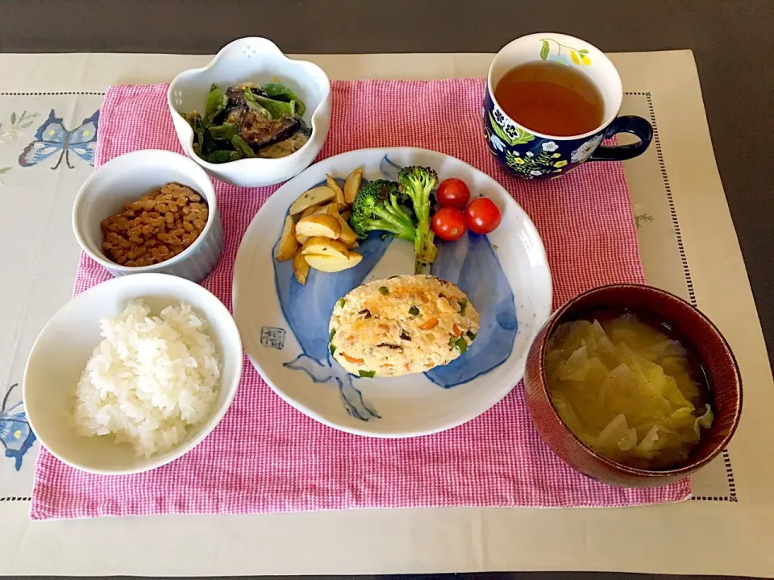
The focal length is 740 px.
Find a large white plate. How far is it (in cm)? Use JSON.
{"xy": [310, 307], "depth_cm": 51.8}
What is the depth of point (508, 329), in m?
0.51
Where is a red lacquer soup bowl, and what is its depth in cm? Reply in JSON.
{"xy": [684, 333], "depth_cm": 44.8}
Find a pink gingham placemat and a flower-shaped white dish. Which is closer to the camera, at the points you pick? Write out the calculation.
Pink gingham placemat: at (330, 456), depth ≈ 48.7 cm
Flower-shaped white dish: at (259, 72), depth ≈ 56.8 cm
Depths: 48.7 < 56.8
Answer: pink gingham placemat
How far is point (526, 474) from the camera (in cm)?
48.4
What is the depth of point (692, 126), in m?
0.62
